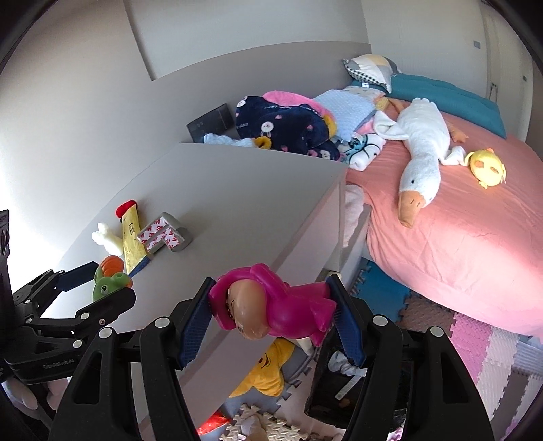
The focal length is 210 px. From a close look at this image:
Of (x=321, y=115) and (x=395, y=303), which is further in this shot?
(x=395, y=303)

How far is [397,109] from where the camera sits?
39.43 inches

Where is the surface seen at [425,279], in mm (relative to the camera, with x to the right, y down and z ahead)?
(605, 200, 634)

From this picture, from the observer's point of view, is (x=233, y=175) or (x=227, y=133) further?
(x=227, y=133)

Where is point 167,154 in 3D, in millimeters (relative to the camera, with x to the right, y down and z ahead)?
(-287, -203, 499)

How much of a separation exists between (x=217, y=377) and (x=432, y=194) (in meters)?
0.674

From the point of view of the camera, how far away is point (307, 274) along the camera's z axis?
1.015 feet

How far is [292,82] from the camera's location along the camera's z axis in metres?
0.816

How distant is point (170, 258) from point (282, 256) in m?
0.143

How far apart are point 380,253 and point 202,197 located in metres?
0.683

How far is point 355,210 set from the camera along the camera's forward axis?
58.2 centimetres

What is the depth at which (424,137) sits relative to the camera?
58.4 centimetres

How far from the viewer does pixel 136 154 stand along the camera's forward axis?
17.70 inches

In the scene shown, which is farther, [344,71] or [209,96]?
[344,71]

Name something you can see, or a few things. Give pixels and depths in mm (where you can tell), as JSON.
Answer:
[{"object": "seahorse toy", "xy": [108, 277], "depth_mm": 132}, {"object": "foam floor mats", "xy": [474, 342]}]

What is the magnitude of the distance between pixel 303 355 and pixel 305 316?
836 mm

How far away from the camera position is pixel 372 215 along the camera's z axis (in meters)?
0.641

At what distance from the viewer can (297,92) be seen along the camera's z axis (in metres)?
0.878
